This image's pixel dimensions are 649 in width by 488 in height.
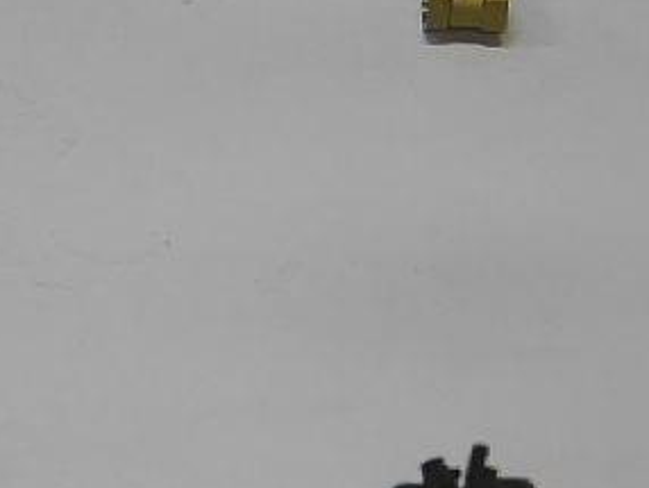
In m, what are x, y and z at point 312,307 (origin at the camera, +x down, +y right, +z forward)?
(0.022, -0.004, 0.390)

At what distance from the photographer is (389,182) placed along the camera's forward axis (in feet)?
1.393

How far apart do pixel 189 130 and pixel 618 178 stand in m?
0.167

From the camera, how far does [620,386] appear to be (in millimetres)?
371

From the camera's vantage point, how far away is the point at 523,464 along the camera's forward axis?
0.355 metres

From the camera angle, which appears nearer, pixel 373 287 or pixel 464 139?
pixel 373 287

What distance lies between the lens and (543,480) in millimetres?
352

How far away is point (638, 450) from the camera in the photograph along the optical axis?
14.05 inches

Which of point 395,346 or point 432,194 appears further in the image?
point 432,194

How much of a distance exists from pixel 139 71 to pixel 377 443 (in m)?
0.187

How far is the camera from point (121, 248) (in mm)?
404

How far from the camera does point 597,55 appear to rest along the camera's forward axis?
0.468m

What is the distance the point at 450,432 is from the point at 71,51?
0.220m

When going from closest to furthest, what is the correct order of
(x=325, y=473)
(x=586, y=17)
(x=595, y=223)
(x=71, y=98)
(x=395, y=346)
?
1. (x=325, y=473)
2. (x=395, y=346)
3. (x=595, y=223)
4. (x=71, y=98)
5. (x=586, y=17)

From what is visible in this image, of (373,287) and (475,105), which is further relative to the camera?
(475,105)

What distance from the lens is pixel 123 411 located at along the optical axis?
36.5 cm

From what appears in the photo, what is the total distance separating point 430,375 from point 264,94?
0.142 metres

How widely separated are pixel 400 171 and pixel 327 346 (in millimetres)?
83

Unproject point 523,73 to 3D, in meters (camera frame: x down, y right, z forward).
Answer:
(-0.071, 0.082, 0.461)

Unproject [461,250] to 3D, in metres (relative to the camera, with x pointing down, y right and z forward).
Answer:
(0.002, 0.050, 0.405)

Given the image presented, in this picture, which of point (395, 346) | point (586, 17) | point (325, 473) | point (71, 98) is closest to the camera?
point (325, 473)

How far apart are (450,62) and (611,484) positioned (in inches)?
7.68

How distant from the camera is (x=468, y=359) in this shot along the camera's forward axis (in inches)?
14.86
